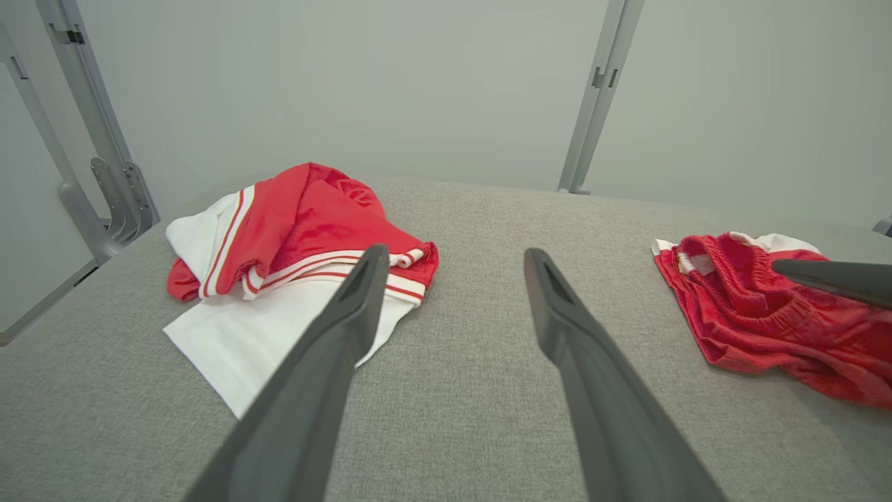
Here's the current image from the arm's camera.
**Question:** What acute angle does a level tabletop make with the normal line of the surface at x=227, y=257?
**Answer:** 53 degrees

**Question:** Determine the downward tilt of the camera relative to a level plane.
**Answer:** 39 degrees

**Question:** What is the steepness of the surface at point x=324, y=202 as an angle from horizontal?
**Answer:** 7 degrees

